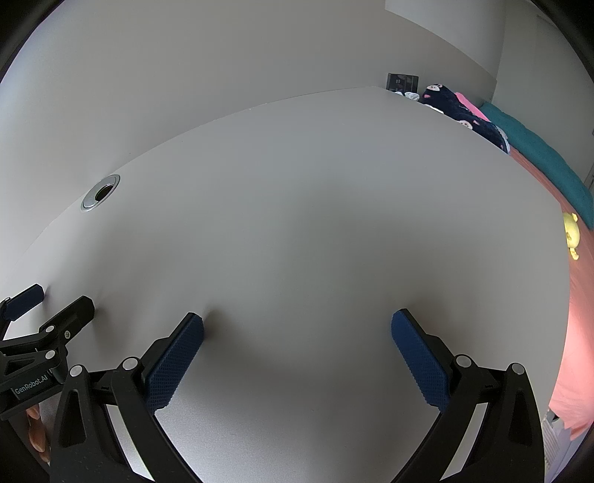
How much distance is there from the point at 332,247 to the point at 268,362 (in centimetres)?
7.7

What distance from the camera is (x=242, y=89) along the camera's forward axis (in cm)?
26.1

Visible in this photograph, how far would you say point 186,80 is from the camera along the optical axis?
0.658ft

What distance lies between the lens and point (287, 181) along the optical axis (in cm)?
17.9

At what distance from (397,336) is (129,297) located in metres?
0.160

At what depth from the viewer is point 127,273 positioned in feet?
0.417

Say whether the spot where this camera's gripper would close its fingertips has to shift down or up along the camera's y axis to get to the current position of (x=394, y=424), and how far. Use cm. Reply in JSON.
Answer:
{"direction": "down", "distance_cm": 4.7}

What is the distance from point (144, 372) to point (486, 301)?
0.625 ft

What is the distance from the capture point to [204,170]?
192mm

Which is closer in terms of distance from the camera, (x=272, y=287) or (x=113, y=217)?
(x=272, y=287)

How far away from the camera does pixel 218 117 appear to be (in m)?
0.269

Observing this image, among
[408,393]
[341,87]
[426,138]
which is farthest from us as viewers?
[341,87]

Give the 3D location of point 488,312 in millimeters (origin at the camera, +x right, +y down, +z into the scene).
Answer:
(129, 41, 109)

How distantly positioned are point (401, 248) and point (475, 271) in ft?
0.208

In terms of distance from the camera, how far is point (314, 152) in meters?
0.207

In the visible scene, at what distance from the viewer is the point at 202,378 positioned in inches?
3.68

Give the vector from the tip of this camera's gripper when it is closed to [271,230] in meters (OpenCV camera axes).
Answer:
(-0.017, -0.050, 0.019)

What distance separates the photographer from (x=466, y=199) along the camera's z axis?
0.568ft

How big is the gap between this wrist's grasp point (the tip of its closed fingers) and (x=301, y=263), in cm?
2.9

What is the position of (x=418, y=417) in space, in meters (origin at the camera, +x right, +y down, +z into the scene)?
(0.060, 0.083, 0.079)

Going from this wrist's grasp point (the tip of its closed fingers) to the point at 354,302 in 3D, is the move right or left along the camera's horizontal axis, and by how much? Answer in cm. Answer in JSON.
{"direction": "right", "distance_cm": 3.0}

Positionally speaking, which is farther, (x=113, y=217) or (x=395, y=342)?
(x=113, y=217)

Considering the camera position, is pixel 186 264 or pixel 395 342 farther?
pixel 186 264

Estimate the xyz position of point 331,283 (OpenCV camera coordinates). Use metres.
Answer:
(0.019, 0.018, 0.125)

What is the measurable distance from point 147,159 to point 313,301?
25.5 centimetres

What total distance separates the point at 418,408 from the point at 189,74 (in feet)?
1.239

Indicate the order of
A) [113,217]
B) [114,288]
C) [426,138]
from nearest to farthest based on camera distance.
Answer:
1. [114,288]
2. [113,217]
3. [426,138]
